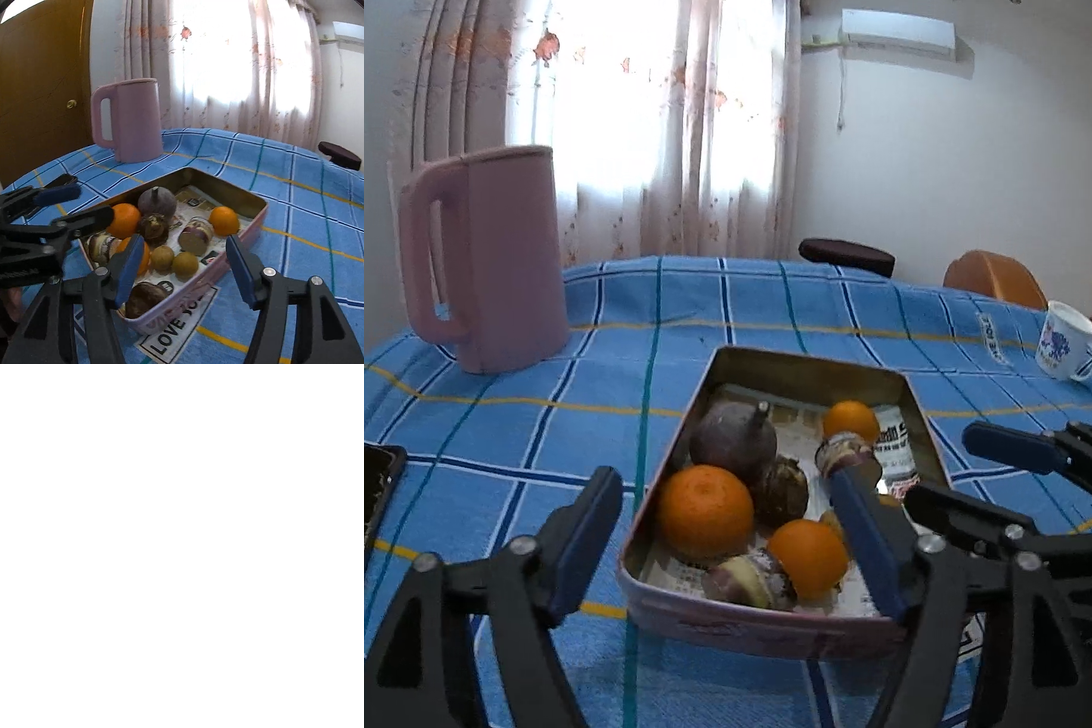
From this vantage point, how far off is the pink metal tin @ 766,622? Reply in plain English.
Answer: The depth is 0.103 m.
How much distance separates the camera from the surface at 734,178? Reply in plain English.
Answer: The camera is 1.792 m from the surface at 734,178.
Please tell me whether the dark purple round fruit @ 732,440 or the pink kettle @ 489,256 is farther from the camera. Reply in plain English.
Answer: That's the pink kettle.
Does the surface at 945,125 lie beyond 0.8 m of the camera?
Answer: Yes.
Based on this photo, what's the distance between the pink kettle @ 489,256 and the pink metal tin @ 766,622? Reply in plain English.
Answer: Close to 0.336 m.
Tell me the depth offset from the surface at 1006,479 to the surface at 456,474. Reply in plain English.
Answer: Depth difference is -0.030 m.
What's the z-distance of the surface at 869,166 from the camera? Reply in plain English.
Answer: About 2.154 m from the camera.
